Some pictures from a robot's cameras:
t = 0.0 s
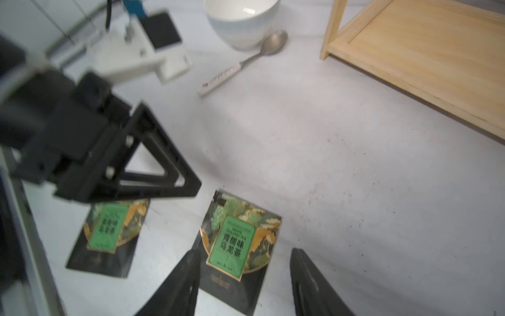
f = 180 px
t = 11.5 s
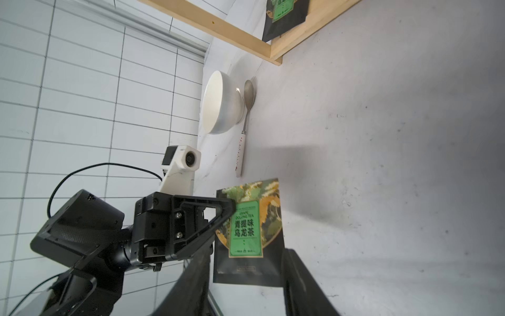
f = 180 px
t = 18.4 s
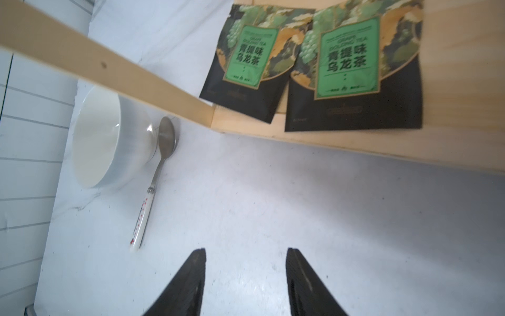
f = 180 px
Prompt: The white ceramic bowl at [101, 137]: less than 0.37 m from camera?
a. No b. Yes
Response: b

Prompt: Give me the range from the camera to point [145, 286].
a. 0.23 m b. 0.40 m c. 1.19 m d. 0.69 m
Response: a

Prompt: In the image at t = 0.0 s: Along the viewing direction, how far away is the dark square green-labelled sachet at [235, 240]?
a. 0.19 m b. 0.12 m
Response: a

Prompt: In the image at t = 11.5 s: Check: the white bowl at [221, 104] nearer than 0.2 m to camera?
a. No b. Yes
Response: a

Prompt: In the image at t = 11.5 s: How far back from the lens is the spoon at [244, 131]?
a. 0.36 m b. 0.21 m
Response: a

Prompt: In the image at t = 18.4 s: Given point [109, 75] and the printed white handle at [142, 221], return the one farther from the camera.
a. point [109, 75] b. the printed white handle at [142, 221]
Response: b

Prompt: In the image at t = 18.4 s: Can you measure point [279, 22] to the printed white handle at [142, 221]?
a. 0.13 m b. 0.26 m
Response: b

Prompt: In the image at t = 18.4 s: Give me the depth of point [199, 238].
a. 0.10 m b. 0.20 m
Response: b

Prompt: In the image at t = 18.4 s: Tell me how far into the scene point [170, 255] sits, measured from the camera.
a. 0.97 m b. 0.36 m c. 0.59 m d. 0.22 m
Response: d

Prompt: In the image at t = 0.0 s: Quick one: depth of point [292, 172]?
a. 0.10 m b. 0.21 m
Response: b

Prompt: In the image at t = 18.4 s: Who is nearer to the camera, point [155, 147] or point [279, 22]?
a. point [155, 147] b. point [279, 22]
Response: b

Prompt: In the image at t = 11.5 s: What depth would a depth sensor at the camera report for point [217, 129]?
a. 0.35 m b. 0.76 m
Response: a

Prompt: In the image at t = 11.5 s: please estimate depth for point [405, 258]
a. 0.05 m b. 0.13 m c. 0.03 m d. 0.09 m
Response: b

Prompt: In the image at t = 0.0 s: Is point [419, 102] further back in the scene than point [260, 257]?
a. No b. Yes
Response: b

